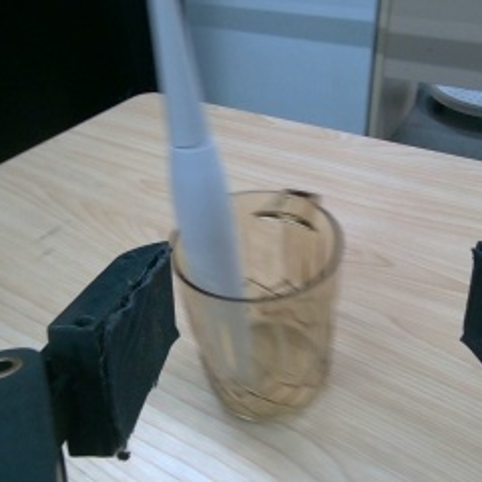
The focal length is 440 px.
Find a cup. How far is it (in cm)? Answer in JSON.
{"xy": [266, 376], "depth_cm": 20.9}
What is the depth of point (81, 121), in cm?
148.2
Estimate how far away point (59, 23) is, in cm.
128.2
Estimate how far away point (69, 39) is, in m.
1.326
